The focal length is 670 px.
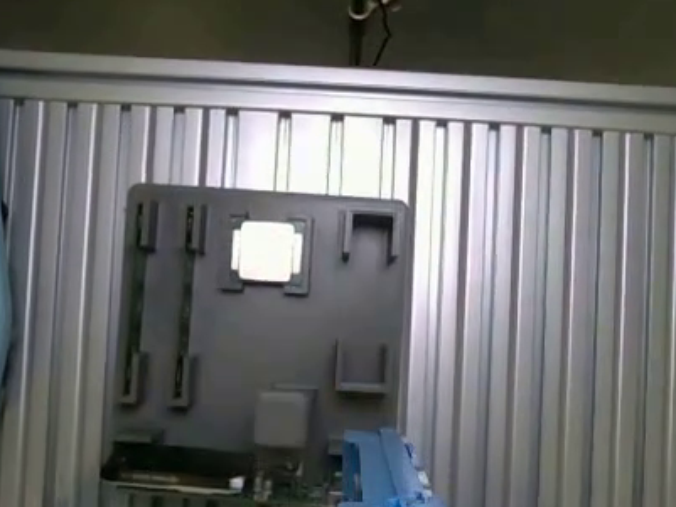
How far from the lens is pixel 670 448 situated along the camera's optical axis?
480 millimetres

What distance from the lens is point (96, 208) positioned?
49.7 centimetres

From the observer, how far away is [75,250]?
492 millimetres

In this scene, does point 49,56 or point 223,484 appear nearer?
point 223,484

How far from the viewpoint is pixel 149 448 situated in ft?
1.412

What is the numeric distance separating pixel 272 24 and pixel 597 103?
98.1 cm

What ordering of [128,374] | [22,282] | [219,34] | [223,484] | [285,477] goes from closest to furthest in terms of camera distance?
[223,484]
[285,477]
[128,374]
[22,282]
[219,34]

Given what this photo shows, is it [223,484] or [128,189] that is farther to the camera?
[128,189]

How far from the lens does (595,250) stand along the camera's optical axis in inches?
19.79

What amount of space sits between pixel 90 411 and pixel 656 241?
441mm

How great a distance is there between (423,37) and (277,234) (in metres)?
1.003

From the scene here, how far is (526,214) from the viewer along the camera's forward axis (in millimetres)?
502

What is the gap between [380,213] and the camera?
482 millimetres

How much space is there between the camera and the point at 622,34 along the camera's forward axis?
1380mm

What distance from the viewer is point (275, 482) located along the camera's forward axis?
413mm

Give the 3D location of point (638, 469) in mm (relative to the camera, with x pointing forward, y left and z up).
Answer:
(480, -225, -162)

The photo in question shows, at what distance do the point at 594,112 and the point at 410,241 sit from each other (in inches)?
6.91

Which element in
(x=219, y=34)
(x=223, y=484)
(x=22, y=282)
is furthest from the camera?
(x=219, y=34)

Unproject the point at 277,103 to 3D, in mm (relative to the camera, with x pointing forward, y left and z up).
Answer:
(510, 45, 111)

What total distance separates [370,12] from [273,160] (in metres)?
0.276

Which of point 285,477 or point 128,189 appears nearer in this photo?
point 285,477

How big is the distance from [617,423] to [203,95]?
0.396 metres

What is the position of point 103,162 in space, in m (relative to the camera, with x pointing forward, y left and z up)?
(0.502, 0.174, 0.067)
